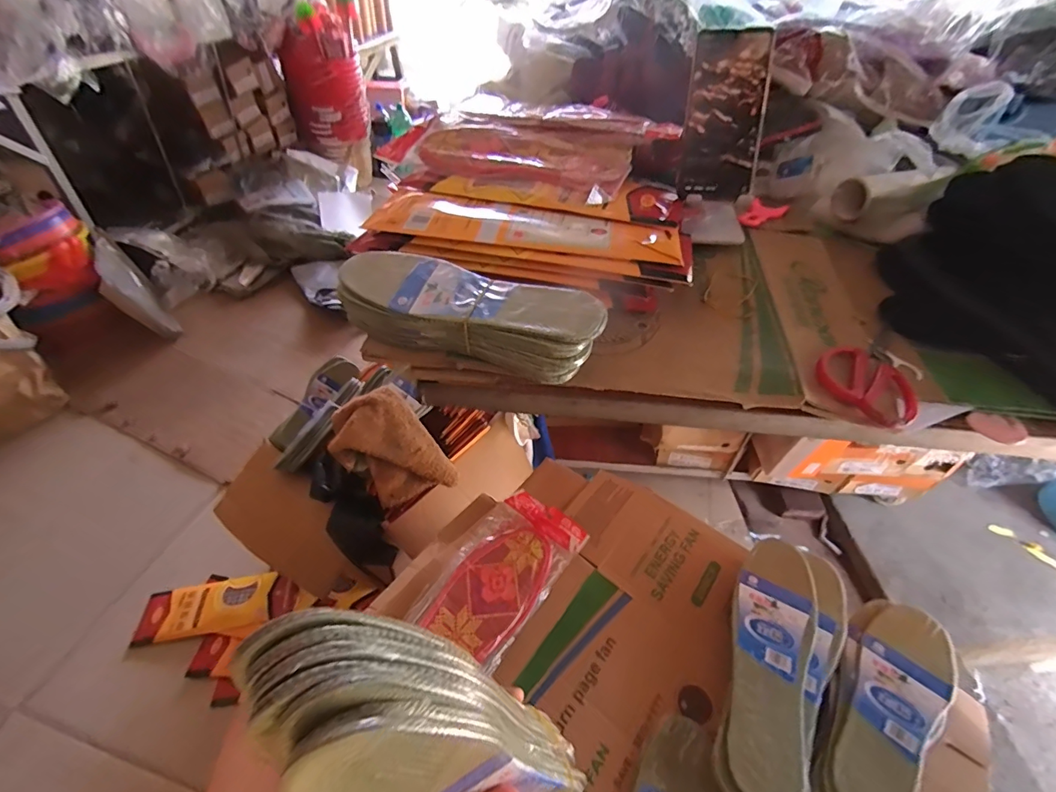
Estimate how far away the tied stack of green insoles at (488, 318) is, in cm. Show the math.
Opposite edges: (337, 287), (593, 343)
True size parallel to the image plane: about 22.1 cm
Apparent size = sqrt((593 - 337)^2 + (343 - 287)^2) = 262 px
Focal length: about 460 px
Distance = focal length * true size / apparent size = 460 * 22.1 / 262 = 38.8 cm
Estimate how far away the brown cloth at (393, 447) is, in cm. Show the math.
Opposite edges: (351, 399), (420, 495)
True size parallel to the image plane: about 19.6 cm
Apparent size = sqrt((420 - 351)^2 + (495 - 399)^2) = 118 px
Distance = focal length * true size / apparent size = 460 * 19.6 / 118 = 76.4 cm
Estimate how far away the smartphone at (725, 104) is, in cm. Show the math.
Opposite edges: (737, 30), (713, 199)
True size parallel to the image plane: about 17.6 cm
Apparent size = sqrt((737 - 713)^2 + (199 - 30)^2) = 171 px
Distance = focal length * true size / apparent size = 460 * 17.6 / 171 = 47.3 cm
